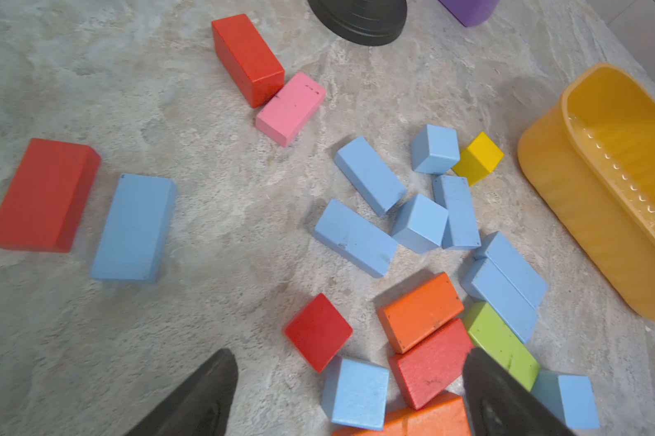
To line the gripper up with the red brick, it needs to move 16.9 centimeters left.
The in-plane displacement between the gripper axis and the blue cube near (356, 391) amounts to 0.2 centimeters right and 6.9 centimeters down.
The side offset from the fingertips to the red cube near (318, 331) works out to 1.9 centimeters left.
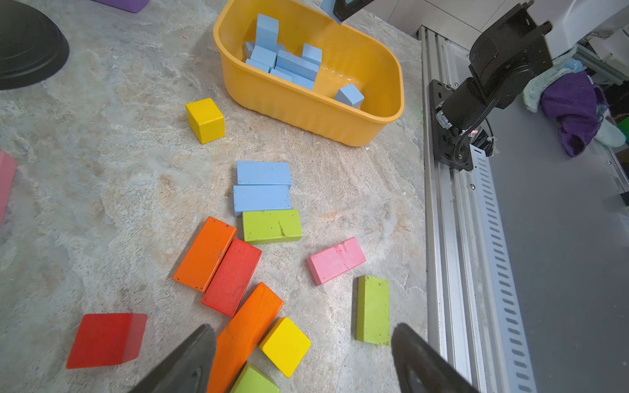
To line the gripper up with the green brick near (271, 226), it needs to move 3.5 centimeters left.
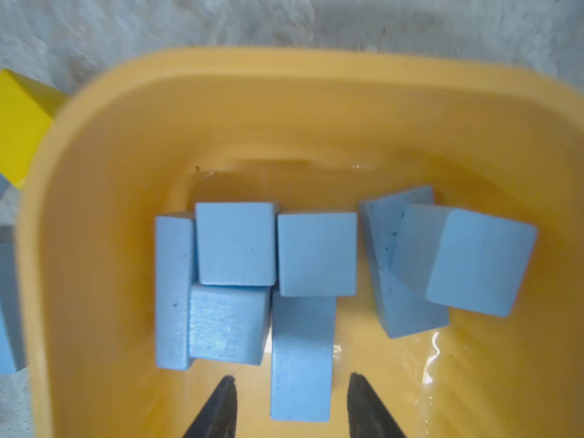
To line the gripper up with the yellow tray near (335, 61), it needs to move 0.9 centimeters right.
